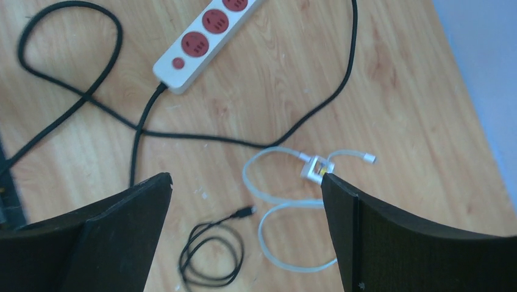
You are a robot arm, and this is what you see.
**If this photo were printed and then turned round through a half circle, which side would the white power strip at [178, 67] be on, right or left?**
right

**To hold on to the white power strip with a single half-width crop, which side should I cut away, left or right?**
right

